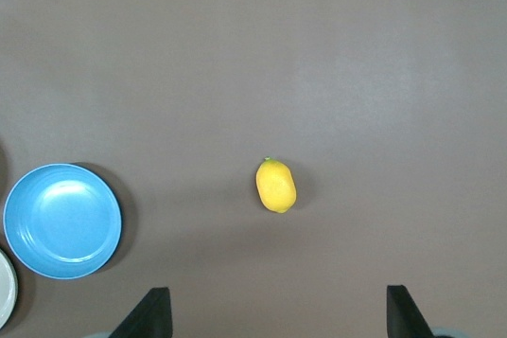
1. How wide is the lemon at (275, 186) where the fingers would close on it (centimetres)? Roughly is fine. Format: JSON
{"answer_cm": 6}
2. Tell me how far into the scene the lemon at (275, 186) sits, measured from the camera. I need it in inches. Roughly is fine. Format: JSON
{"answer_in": 23}
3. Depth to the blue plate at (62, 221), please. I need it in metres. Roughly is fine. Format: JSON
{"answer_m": 0.62}
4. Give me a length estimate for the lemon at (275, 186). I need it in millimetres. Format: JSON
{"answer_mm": 92}
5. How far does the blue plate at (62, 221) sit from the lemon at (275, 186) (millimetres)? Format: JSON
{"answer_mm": 378}
